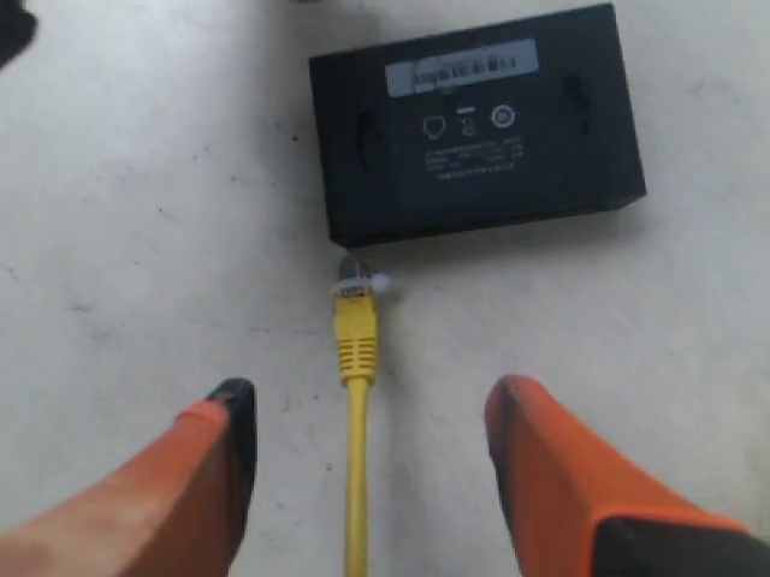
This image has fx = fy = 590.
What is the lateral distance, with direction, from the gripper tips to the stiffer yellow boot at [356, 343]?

0.6 centimeters left

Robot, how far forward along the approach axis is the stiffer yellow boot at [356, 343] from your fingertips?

4.0 centimeters

